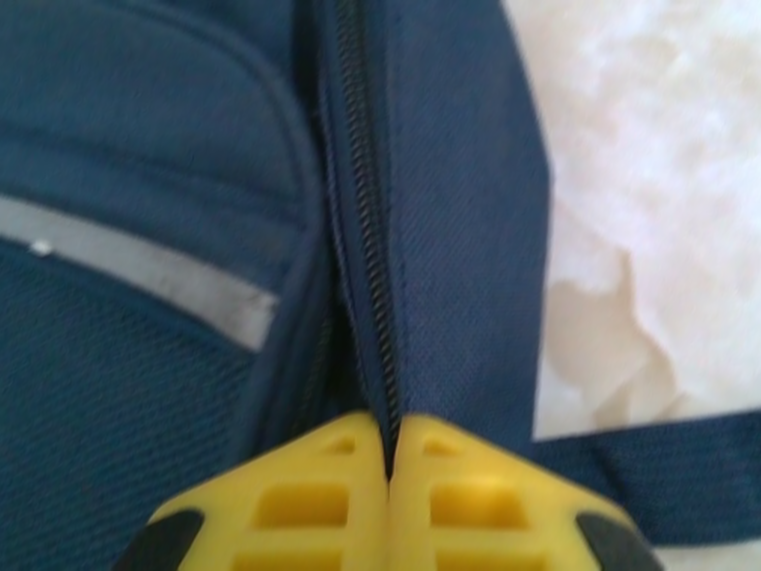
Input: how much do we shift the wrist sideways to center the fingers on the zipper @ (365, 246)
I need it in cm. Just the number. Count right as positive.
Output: -0.4
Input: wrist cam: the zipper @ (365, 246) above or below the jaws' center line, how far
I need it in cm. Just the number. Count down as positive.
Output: -2.6
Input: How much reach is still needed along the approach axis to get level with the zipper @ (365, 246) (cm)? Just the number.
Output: 2.1
